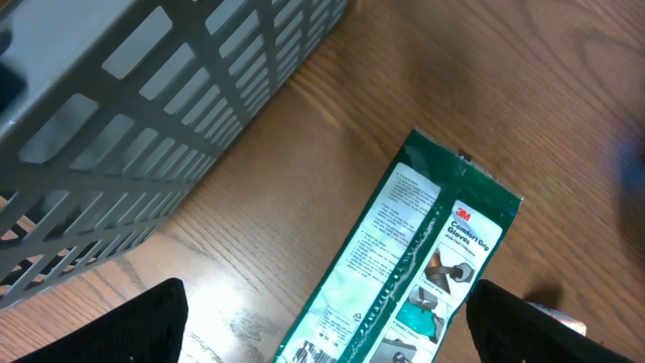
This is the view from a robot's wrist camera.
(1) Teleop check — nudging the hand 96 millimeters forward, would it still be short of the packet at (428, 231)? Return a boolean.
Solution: true
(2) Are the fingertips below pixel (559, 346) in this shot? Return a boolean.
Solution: false
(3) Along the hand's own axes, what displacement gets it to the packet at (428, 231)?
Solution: 4.1 inches right, 4.6 inches down and 8.0 inches forward
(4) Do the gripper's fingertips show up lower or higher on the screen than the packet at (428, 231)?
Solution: lower
